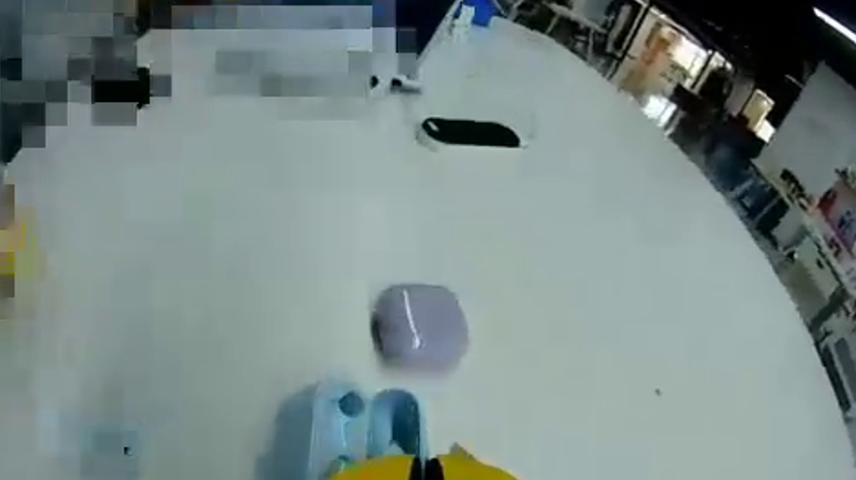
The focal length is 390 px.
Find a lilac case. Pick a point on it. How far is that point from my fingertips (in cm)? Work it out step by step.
Where the fingertips would meet: at (464, 430), depth ≈ 12.8 cm
Lilac case: at (418, 323), depth ≈ 20.3 cm
Forward = object depth − fingertip depth = 20.3 − 12.8 = 7.5 cm
Right of the fingertips ≈ -1.8 cm
Down from the fingertips ≈ -2.9 cm
Distance = √(forward² + right² + down²) = √(7.5² + (-1.8)² + (-2.9)²) = 8.2 cm
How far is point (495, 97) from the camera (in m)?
0.52
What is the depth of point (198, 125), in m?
0.28
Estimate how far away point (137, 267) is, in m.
0.18
